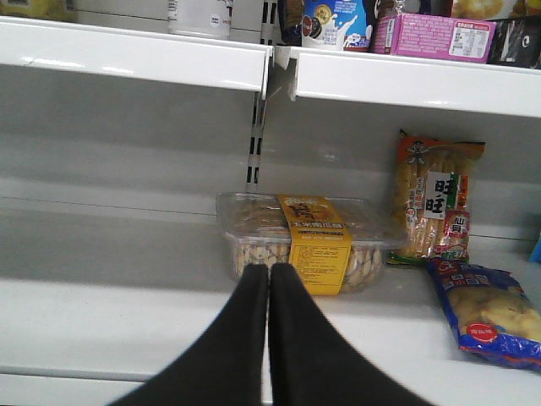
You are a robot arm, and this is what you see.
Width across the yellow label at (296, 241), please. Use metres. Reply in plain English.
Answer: The width of the yellow label at (296, 241) is 0.076 metres.
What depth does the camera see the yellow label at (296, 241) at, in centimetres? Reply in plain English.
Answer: From where the picture was taken, the yellow label at (296, 241) is about 50.4 centimetres away.
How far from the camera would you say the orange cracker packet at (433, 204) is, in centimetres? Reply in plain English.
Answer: The distance between the lens and the orange cracker packet at (433, 204) is 65.0 centimetres.
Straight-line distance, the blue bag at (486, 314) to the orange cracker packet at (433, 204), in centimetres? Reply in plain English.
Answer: From the blue bag at (486, 314) to the orange cracker packet at (433, 204) it is 20.3 centimetres.
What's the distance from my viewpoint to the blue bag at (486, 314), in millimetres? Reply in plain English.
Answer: From the lens, the blue bag at (486, 314) is about 488 millimetres away.
